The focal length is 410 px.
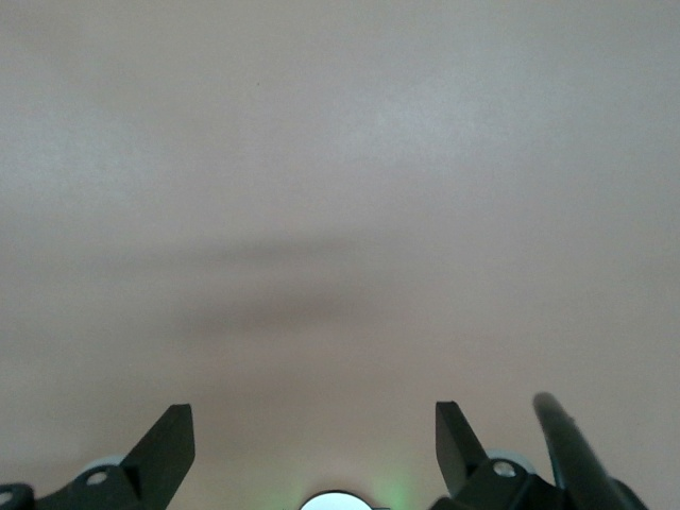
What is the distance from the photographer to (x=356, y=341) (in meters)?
0.654

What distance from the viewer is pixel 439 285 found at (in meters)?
0.631

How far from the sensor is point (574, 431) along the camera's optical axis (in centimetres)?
32.9

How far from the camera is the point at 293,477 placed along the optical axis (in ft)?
2.322

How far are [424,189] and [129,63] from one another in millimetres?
465

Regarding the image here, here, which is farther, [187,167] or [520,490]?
[187,167]

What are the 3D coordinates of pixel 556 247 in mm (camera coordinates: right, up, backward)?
(320, 14, -611)

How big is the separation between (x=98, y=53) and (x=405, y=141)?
0.460m

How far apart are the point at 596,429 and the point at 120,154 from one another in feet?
2.846

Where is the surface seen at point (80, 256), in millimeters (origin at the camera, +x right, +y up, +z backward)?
(-416, 0, -647)

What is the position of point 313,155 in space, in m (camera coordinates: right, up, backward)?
(-0.042, 0.148, -0.601)

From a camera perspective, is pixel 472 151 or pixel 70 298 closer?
pixel 472 151

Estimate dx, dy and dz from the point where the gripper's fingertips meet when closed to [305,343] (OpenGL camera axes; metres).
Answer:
(-0.048, -0.080, -0.495)

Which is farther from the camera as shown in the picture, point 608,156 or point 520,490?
point 608,156

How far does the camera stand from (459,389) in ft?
2.172

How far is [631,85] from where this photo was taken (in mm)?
562

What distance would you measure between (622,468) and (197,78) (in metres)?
0.911

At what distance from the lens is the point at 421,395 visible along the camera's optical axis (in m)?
0.668

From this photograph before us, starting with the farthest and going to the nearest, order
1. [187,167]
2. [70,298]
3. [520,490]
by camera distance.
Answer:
1. [70,298]
2. [187,167]
3. [520,490]

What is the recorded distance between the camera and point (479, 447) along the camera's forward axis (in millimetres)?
115

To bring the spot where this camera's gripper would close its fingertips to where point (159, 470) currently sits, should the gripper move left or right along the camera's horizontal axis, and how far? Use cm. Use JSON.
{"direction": "left", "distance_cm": 4.4}

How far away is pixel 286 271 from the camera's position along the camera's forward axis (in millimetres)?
637

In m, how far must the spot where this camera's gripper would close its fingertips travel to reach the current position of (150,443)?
0.063

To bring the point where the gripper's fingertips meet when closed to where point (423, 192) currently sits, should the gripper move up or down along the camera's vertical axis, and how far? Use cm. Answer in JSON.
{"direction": "up", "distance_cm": 15.4}

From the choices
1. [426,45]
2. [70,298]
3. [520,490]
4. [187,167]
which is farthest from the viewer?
[70,298]

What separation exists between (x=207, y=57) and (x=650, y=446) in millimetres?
919

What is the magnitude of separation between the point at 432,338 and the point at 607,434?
0.333m
